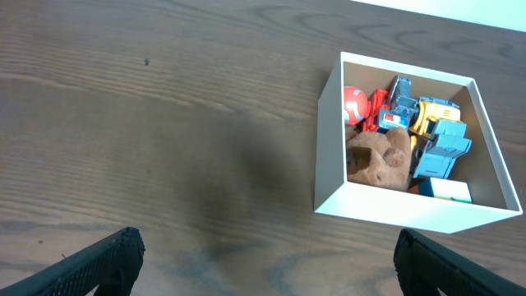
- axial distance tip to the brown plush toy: 198 millimeters
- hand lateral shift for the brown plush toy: Right 129 millimeters
